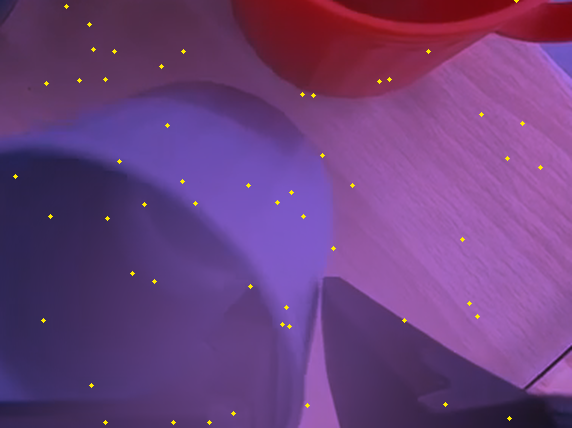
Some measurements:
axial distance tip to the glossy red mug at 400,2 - 9.9 centimetres
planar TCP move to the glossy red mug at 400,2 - right 4.1 centimetres / up 6.6 centimetres
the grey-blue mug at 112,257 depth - 15.5 centimetres
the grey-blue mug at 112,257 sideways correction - left 5.6 centimetres
